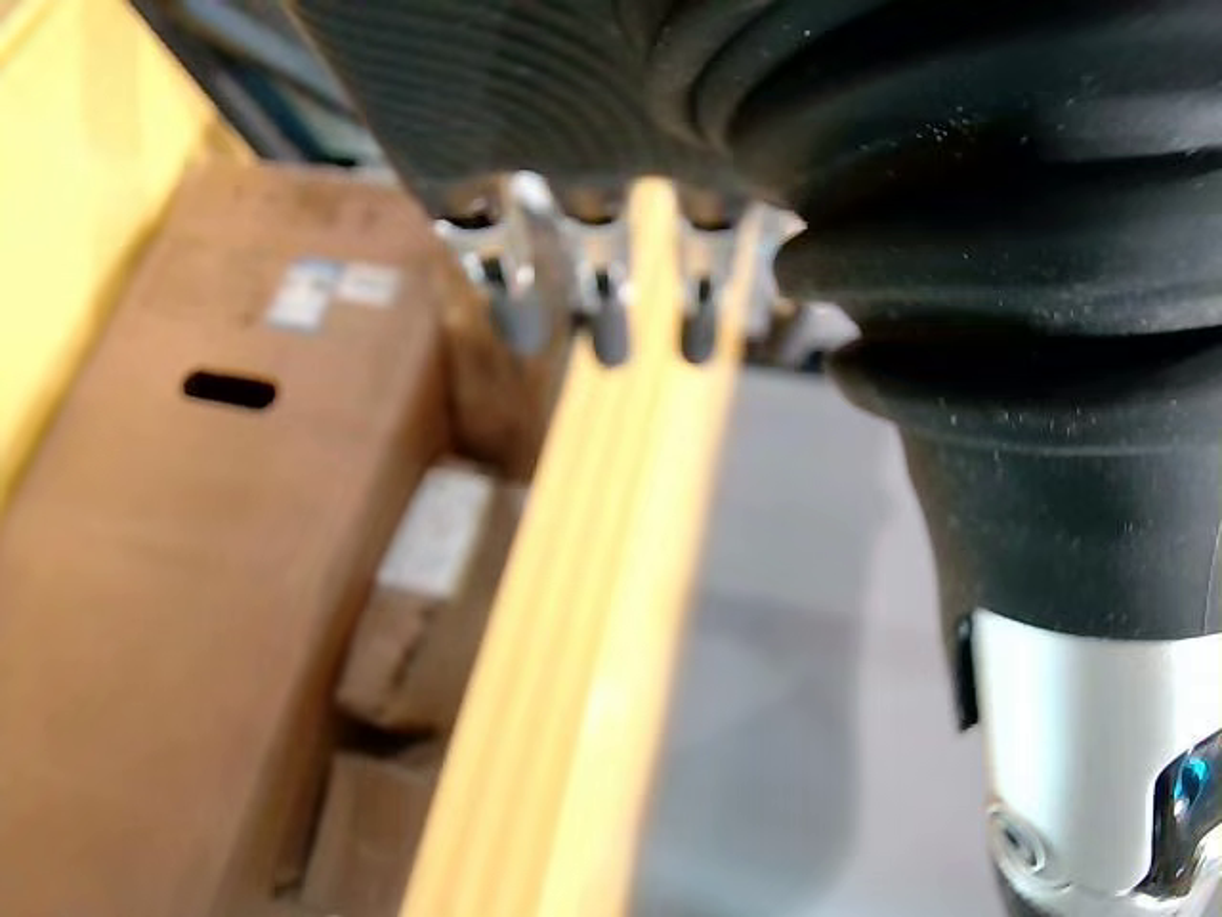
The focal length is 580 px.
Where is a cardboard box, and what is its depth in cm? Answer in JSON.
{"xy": [193, 543], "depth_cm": 42.2}
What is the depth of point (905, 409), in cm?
5.8
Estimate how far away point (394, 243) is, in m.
0.490
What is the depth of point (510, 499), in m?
0.481
